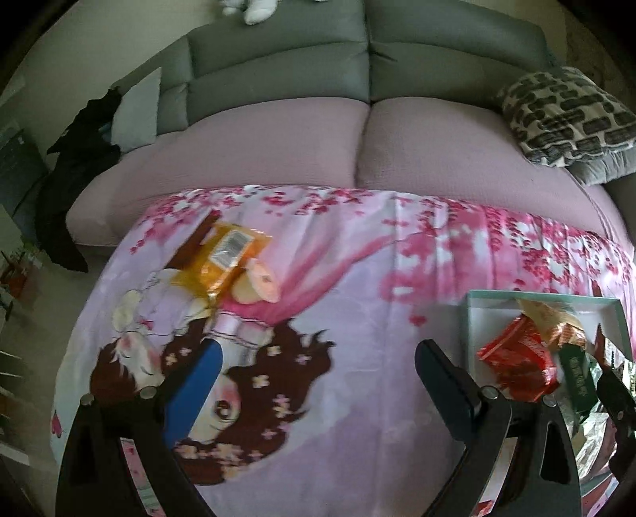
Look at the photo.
I want to know how far the orange packet at <226, 259> is from the pink cartoon cloth at <318, 398>. Reply in plain English.
Answer:
The segment joining the orange packet at <226, 259> and the pink cartoon cloth at <318, 398> has a length of 6.1 inches.
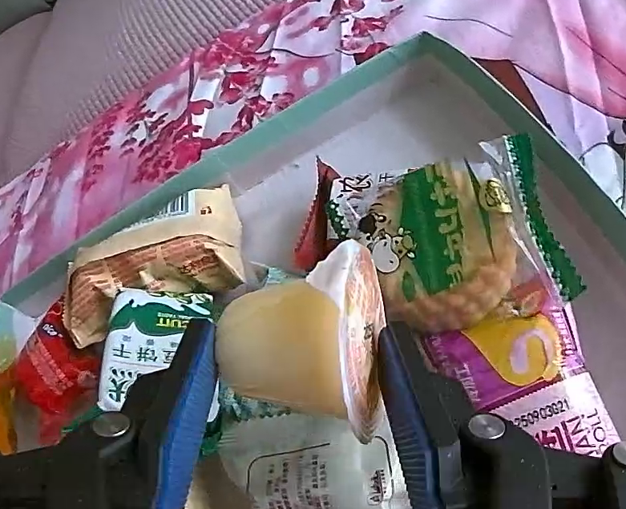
I want to know how far the round cracker pack at <453, 255> is from the jelly cup at <292, 351>. Reply in plain English.
Answer:
The segment joining the round cracker pack at <453, 255> and the jelly cup at <292, 351> has a length of 2.3 inches.
